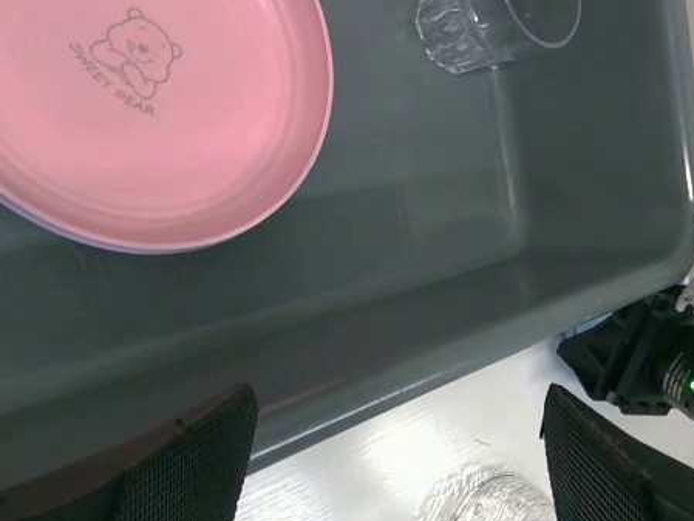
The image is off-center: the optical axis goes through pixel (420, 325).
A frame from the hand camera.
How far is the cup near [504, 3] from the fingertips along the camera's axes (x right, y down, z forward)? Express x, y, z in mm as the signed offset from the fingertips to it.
(59, -217, 226)

